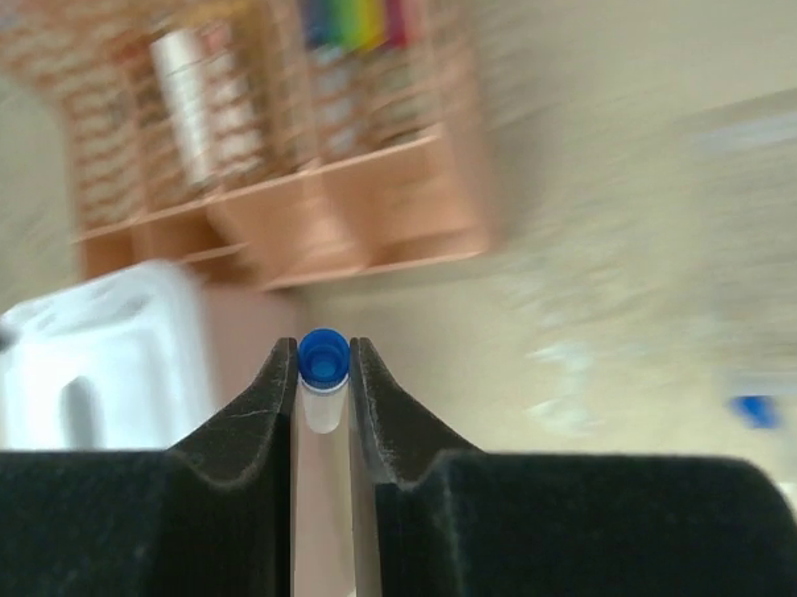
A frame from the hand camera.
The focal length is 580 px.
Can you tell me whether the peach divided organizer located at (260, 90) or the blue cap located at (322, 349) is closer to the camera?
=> blue cap
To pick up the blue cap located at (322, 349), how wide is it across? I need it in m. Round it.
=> 0.01
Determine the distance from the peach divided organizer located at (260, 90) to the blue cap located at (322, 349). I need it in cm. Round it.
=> 35
